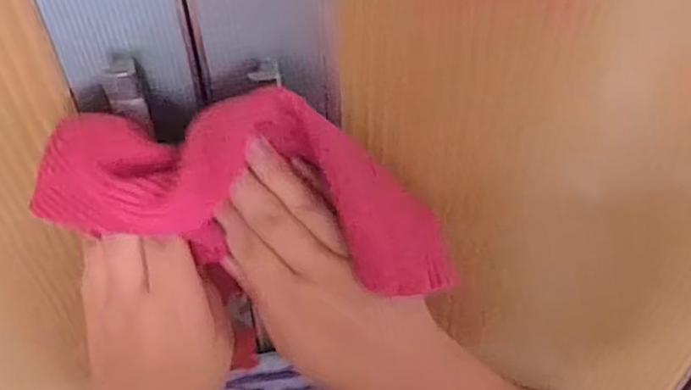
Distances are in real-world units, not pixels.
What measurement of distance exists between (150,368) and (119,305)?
32 mm

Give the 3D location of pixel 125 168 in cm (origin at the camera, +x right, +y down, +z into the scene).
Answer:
(-9.0, -1.1, 27.4)

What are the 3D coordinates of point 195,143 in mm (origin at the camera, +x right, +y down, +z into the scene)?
(-62, -21, 278)

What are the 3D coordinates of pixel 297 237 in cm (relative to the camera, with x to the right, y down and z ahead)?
(-2.3, 2.0, 31.9)

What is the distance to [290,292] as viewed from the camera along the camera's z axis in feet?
1.048

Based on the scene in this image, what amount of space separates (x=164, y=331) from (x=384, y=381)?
10.8cm

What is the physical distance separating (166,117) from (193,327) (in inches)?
3.92

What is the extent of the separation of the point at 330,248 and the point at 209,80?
0.319 feet

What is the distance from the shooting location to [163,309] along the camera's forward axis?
1.018 ft

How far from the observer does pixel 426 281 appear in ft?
1.098

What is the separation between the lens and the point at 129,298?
312mm

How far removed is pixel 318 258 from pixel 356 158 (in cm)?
5.1

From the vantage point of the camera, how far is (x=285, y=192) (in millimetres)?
318

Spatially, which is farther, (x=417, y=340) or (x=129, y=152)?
(x=417, y=340)

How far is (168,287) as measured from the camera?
31.1 centimetres

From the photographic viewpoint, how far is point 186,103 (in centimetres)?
32.2

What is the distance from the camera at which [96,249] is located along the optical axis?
323mm

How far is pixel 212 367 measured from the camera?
327 mm

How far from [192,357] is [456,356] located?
0.132 metres

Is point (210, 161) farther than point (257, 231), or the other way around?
point (257, 231)
